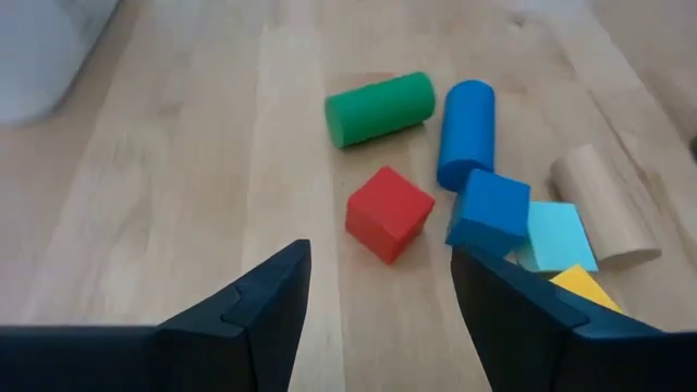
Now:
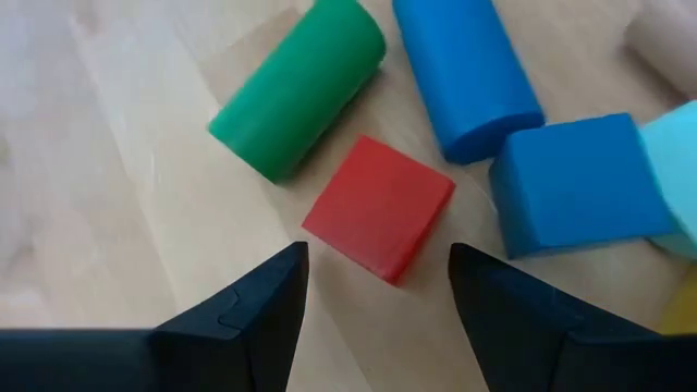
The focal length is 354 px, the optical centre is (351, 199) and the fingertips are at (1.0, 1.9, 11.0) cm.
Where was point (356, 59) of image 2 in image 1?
[410, 112]
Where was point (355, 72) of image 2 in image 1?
[406, 117]
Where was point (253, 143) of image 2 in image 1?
[341, 116]
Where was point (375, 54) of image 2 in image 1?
[423, 115]
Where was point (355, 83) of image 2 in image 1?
[403, 123]
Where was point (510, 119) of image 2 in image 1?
[477, 163]
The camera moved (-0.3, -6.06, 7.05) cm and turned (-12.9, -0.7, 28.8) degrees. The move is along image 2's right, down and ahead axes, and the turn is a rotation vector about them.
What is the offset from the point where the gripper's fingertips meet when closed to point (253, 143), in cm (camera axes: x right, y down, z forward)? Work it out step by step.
Same point in image 1: (341, 116)
Lens distortion: small
With the camera's turn undone = (341, 116) rotated by (12.9, 0.7, -28.8) degrees = (282, 45)
Shift in y = 45 - 143 = -98 px
Pixels from centre = 45 - 199 = -154 px
Depth = (focal length · move down - pixels from centre · move ahead) / shift = (354 · (-6.06) - (-154) · 7.05) / (-98) = (-2145.24 - (-1085.7)) / (-98) = -1059.54 / (-98) = 10.8 cm
Right of the camera = (x - centre x) · depth / focal length = (253 - 351) · 10.8 / 354 = -3.0 cm
Down from the camera = (y - centre y) · depth / focal length = (143 - 199) · 10.8 / 354 = -1.7 cm
Offset = (right, down, depth) - fingertips = (-3.0, -1.7, 10.8) - (1.0, 1.9, 11.0) = (-4.0, -3.6, -0.2) cm
Between the fingers? no
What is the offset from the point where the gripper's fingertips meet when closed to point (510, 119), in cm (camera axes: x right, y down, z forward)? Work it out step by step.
Same point in image 1: (477, 163)
Lens distortion: small
With the camera's turn undone = (477, 163) rotated by (12.9, 0.7, -28.8) degrees = (435, 19)
Shift in y = 19 - 119 = -100 px
Pixels from centre = 19 - 199 = -180 px
Depth = (focal length · move down - pixels from centre · move ahead) / shift = (354 · (-6.06) - (-180) · 7.05) / (-100) = (-2145.24 - (-1269)) / (-100) = -876.24 / (-100) = 8.8 cm
Right of the camera = (x - centre x) · depth / focal length = (510 - 351) · 8.8 / 354 = 4.0 cm
Down from the camera = (y - centre y) · depth / focal length = (119 - 199) · 8.8 / 354 = -2.0 cm
Offset = (right, down, depth) - fingertips = (4.0, -2.0, 8.8) - (1.0, 1.9, 11.0) = (3.0, -3.9, -2.2) cm
Between the fingers? no
